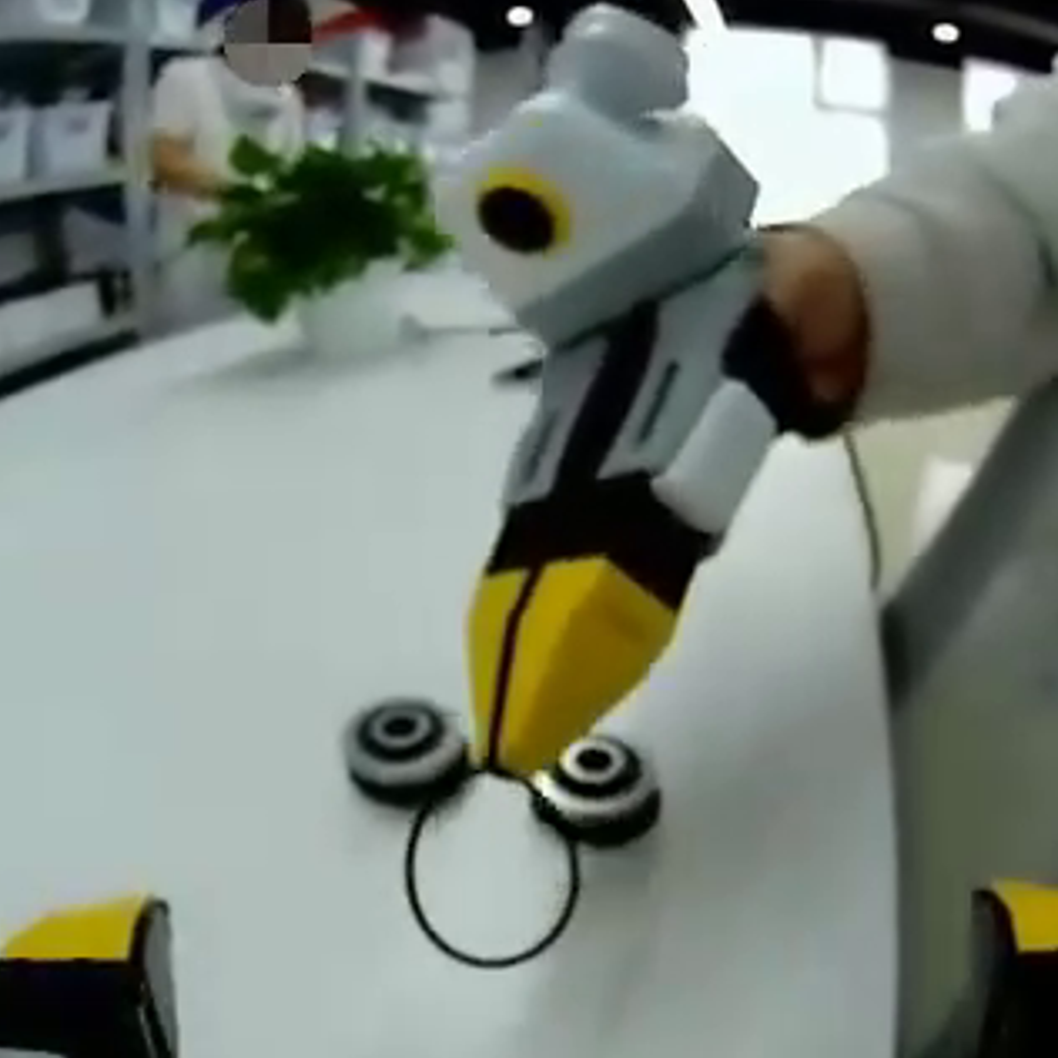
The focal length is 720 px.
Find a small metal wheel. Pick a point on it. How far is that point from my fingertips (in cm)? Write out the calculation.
Where the fingertips would meet: pixel (583, 910), depth ≈ 11.6 cm
Small metal wheel: pixel (597, 798), depth ≈ 20.9 cm
Ahead = object depth - fingertip depth = 20.9 - 11.6 = 9.3 cm
Right of the fingertips ≈ 0.7 cm
Down from the fingertips ≈ 0.9 cm
Total distance = sqrt(ahead^2 + right^2 + down^2) = sqrt(9.3^2 + 0.7^2 + 0.9^2) = 9.4 cm
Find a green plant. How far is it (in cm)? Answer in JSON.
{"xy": [316, 219], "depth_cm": 72.9}
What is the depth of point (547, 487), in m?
0.18
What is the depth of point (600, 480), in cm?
16.2
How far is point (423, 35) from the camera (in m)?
3.46
